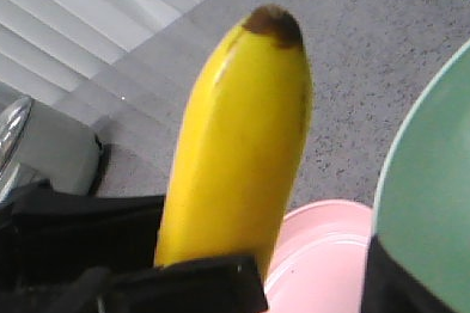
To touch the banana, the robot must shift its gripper 0.002 m right, 0.028 m up and 0.046 m forward.
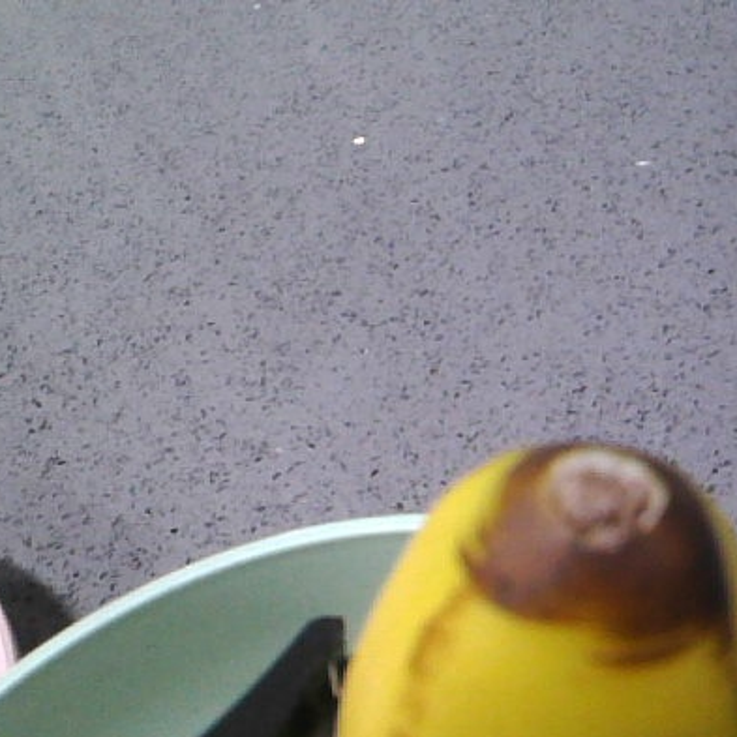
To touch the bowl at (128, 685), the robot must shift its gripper 0.070 m left, 0.032 m down and 0.043 m forward.
